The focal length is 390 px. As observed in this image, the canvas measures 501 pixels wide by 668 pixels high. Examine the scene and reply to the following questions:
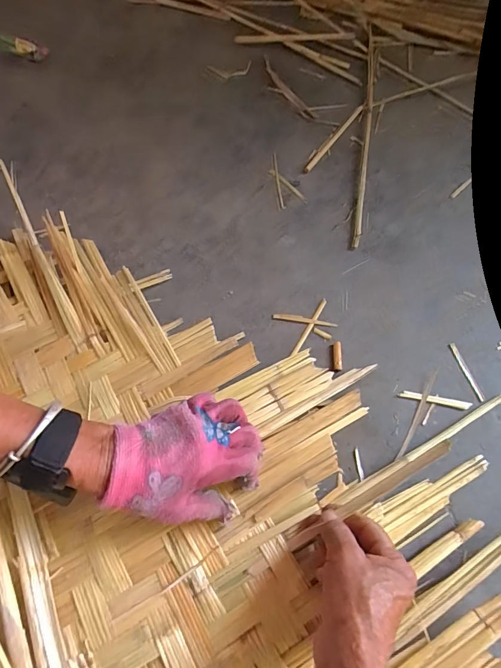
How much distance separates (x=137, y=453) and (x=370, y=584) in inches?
7.24

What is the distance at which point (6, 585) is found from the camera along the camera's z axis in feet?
1.007

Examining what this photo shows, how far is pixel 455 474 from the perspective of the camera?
38.2 centimetres

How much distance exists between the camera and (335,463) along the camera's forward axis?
1.146 ft

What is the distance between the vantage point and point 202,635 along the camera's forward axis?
12.13 inches

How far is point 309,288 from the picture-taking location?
0.471 meters

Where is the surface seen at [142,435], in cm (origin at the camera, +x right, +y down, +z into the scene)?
(-8.5, 8.1, 30.6)

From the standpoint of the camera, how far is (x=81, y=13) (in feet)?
2.497

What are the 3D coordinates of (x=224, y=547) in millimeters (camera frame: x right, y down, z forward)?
(-22, 183, 334)

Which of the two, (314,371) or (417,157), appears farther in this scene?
(417,157)

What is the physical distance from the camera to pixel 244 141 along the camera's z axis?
58.8 centimetres

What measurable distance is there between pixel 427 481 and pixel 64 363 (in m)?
0.382

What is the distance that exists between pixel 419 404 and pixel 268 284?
0.717 feet

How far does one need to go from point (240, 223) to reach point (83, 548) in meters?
0.397

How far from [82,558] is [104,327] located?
0.708 feet

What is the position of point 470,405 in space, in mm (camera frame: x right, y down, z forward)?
(233, 76, 410)

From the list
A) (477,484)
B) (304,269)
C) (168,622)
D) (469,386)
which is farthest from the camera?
(304,269)

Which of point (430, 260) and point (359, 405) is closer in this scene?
point (359, 405)

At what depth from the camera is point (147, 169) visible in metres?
0.562

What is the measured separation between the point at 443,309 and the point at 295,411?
8.93 inches

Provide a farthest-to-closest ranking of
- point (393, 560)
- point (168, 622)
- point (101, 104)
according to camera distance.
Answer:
point (101, 104)
point (168, 622)
point (393, 560)

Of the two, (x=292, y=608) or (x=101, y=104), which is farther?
(x=101, y=104)

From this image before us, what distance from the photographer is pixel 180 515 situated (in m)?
0.299
